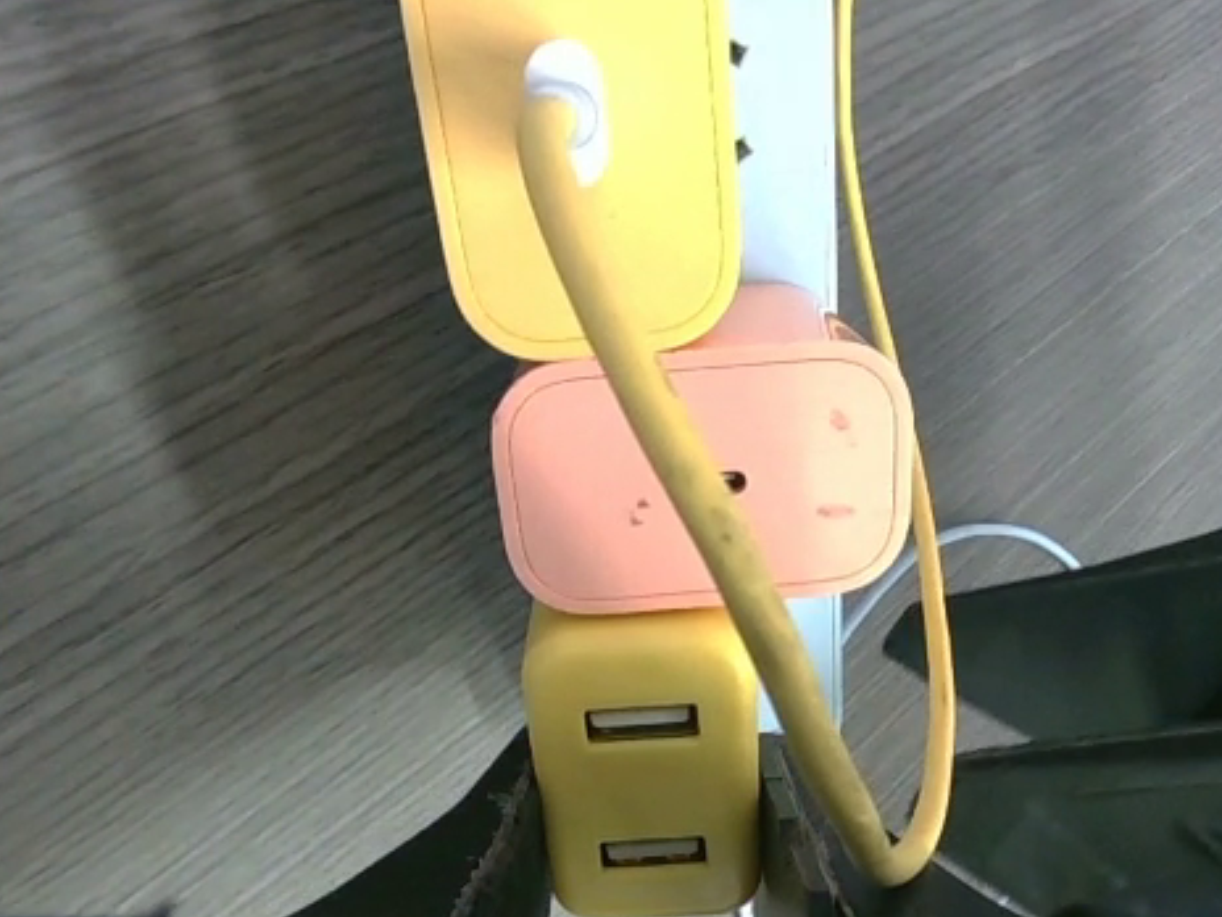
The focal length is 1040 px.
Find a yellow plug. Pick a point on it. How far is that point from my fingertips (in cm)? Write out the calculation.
Where the fingertips would meet: pixel (661, 741), depth ≈ 14.9 cm
Yellow plug: pixel (643, 699), depth ≈ 11.3 cm
Forward = object depth - fingertip depth = 11.3 - 14.9 = -3.6 cm
Right of the fingertips ≈ -0.1 cm
Down from the fingertips ≈ -0.9 cm
Straight-line distance = sqrt(forward^2 + right^2 + down^2) = sqrt((-3.6)^2 + (-0.1)^2 + (-0.9)^2) = 3.7 cm
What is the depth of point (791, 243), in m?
0.118
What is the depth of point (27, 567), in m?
0.125
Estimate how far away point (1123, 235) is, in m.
0.270
